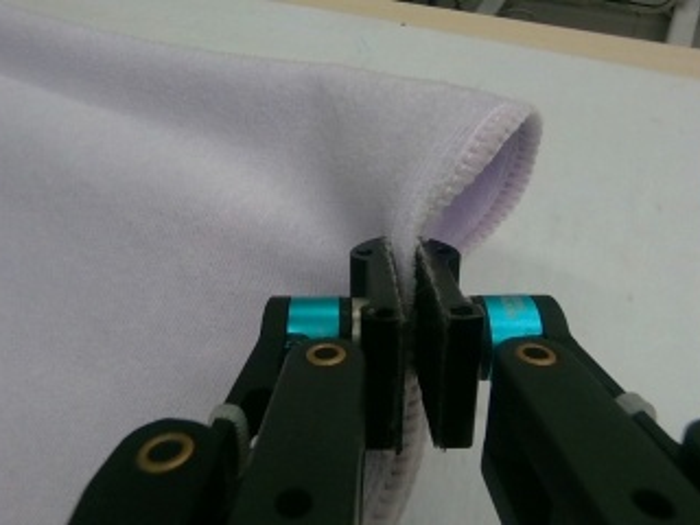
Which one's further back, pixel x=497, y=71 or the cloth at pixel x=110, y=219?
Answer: pixel x=497, y=71
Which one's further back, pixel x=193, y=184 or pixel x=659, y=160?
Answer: pixel x=659, y=160
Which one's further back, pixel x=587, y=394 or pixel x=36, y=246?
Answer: pixel x=36, y=246
